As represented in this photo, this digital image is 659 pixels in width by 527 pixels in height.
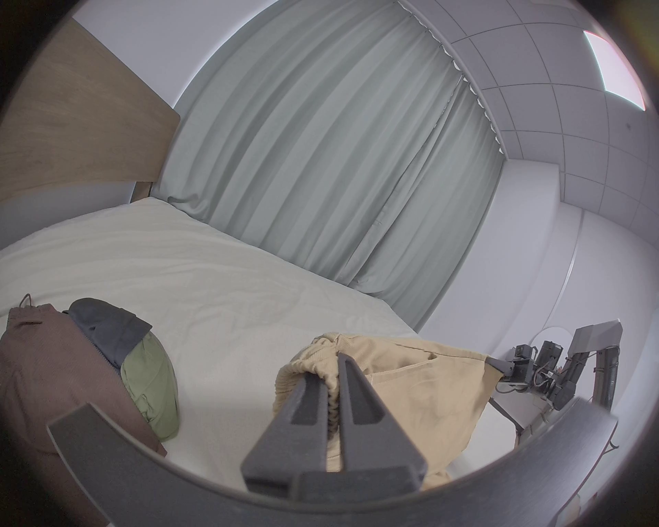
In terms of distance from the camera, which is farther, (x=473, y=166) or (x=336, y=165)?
(x=473, y=166)

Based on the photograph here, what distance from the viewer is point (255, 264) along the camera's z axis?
814 millimetres

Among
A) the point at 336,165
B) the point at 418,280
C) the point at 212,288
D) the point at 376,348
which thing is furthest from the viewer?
the point at 418,280

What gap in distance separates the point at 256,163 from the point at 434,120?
1.463m

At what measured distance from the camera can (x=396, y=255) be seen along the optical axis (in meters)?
1.472

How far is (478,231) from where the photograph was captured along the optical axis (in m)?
1.757

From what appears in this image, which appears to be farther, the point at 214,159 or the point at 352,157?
the point at 352,157

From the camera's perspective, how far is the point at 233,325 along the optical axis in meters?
0.391

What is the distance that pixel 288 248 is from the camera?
1169 millimetres

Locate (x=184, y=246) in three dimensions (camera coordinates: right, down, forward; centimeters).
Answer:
(-53.5, -6.5, 54.3)

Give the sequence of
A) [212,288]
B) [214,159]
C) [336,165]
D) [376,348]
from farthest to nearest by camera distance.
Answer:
[336,165] → [214,159] → [212,288] → [376,348]

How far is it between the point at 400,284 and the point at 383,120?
1.390 m

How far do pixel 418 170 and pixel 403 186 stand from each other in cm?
19.4

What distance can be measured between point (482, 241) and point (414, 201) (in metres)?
1.226

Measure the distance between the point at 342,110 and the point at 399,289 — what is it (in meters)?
1.565

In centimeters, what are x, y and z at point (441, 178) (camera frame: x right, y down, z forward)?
(100.4, -76.6, 133.4)

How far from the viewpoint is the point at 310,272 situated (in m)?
1.243

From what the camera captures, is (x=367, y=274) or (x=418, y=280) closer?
(x=367, y=274)

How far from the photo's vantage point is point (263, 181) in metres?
0.949

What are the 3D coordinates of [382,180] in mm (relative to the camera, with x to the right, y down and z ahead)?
(386, -609, 1194)

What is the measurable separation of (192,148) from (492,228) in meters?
2.862

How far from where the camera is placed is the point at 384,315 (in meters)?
1.214

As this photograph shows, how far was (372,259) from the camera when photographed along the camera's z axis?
1.458 m
